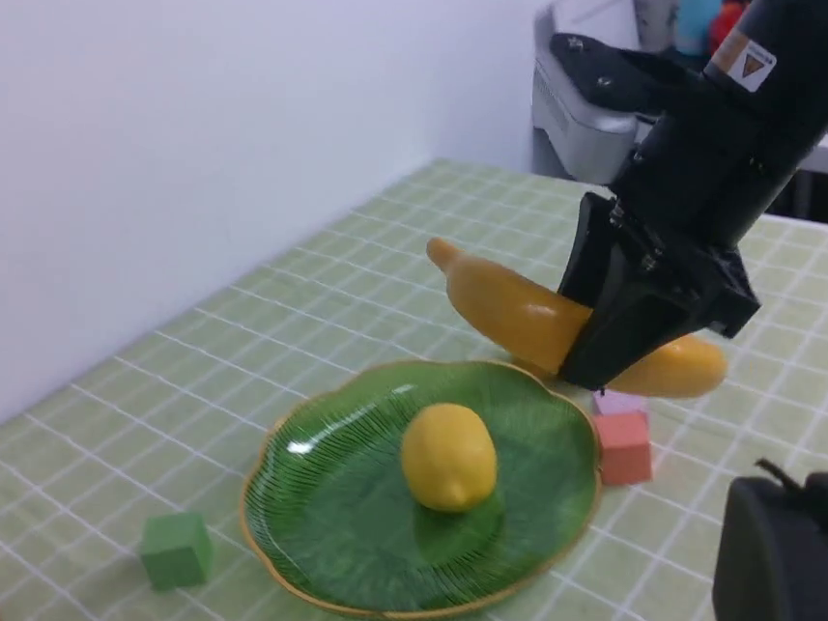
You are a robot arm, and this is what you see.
**Suppose you tipped the photo onto its side so its top edge faced right. Which of the banana or the lemon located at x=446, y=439 would sit nearer the right edge?**
the banana

**If a level laser beam moves downward across the image from its top, which of the banana or the lemon does it cross first?**
the banana

**Which is horizontally closer to the image's right edge, the lemon or the pink cube located at x=622, y=428?**
the pink cube

**In the camera image, is it false that the lemon isn't on the pink cube located at x=622, y=428's left?**
yes

